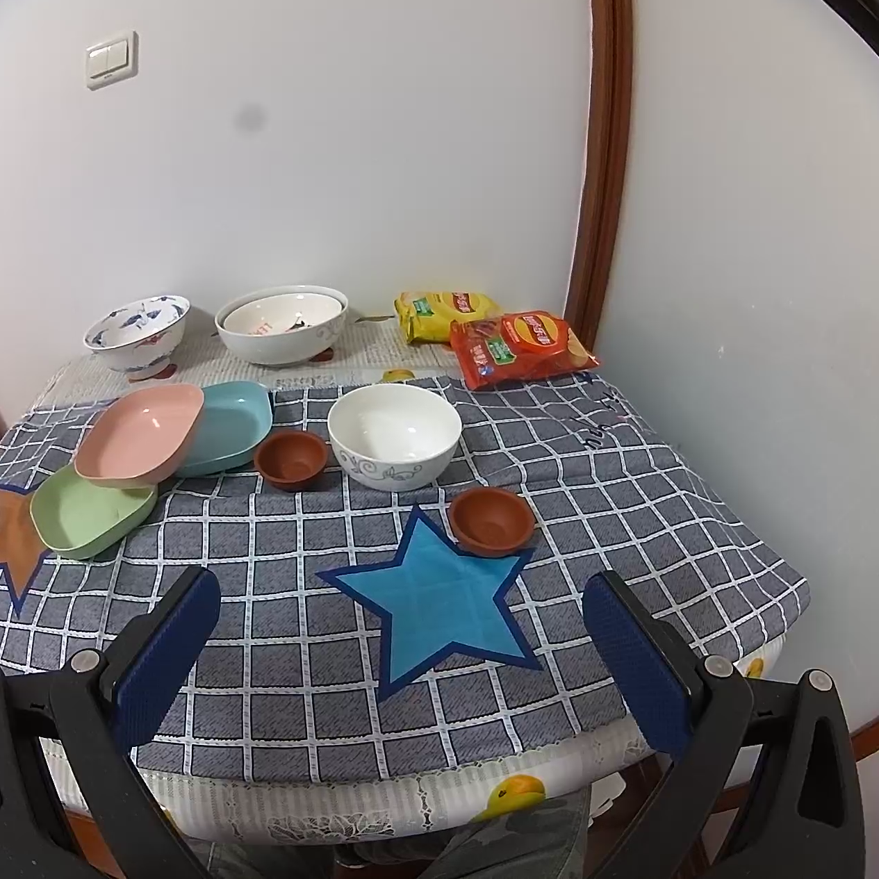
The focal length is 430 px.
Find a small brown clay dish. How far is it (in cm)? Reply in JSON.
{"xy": [491, 520], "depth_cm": 36.7}
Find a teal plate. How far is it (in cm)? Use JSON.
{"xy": [237, 419], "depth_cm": 47.9}
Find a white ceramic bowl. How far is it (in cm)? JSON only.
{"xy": [275, 306], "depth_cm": 64.7}
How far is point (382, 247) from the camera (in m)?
0.653
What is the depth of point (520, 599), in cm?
31.1
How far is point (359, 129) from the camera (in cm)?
52.2
